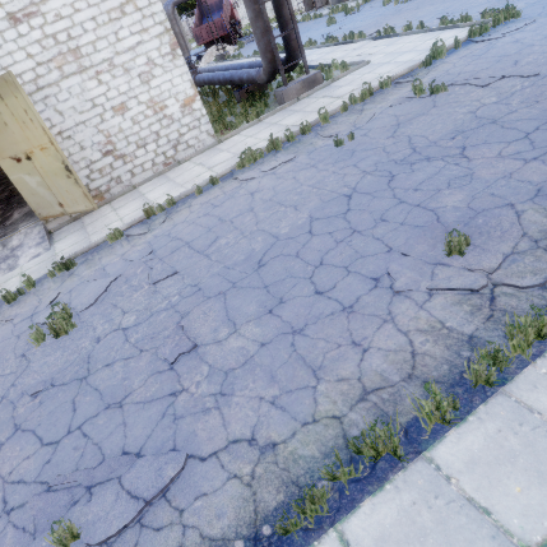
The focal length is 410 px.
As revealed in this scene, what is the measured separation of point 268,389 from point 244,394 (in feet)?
1.01

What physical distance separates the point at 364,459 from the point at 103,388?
385 centimetres

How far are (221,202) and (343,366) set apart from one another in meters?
6.19

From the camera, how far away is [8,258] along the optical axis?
11.5m

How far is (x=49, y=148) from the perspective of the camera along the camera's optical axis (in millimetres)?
10434

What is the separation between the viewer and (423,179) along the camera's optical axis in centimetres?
759

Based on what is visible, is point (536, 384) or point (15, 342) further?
point (15, 342)

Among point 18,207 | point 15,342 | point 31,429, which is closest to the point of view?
point 31,429

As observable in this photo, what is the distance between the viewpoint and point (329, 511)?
141 inches

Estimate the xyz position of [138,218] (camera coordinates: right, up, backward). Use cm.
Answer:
(-361, 145, -1057)

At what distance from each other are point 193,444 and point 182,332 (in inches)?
78.5

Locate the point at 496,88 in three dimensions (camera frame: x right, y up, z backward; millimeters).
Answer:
(5110, 4275, -9790)

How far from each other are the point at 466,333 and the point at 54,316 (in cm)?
667

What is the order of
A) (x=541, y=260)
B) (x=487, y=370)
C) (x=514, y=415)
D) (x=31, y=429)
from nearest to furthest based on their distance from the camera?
(x=514, y=415) < (x=487, y=370) < (x=541, y=260) < (x=31, y=429)

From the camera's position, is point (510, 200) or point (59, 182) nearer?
point (510, 200)

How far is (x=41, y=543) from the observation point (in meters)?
4.11

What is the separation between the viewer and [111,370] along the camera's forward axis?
607 cm

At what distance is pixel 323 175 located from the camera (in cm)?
916

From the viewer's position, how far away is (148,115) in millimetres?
13055

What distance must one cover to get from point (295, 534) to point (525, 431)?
7.10 ft

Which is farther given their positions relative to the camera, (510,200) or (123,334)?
(123,334)

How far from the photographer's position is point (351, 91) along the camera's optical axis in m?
13.6

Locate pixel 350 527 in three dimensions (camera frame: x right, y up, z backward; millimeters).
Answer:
(622, -2109, -3446)
